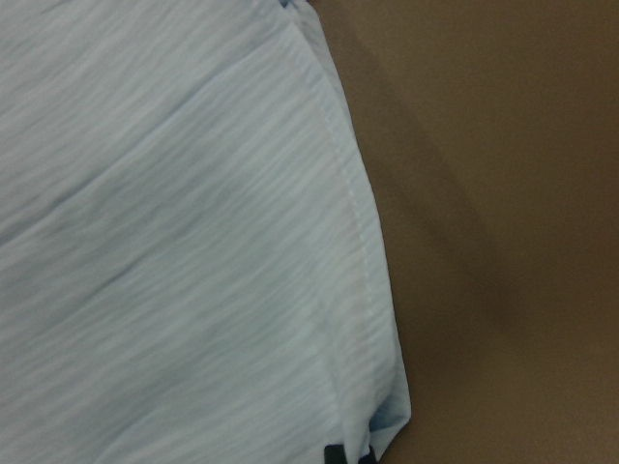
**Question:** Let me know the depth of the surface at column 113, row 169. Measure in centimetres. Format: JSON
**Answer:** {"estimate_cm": 15.9}

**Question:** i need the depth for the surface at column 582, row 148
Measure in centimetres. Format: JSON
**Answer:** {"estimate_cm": 16.1}

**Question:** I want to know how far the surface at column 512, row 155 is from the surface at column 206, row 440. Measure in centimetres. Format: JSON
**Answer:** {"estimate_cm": 14.7}

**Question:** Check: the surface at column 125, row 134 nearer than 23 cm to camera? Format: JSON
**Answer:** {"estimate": true}

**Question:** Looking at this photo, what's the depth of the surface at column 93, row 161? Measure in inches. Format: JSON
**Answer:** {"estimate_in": 6.3}

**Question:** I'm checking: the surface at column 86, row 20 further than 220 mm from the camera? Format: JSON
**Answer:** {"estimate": false}

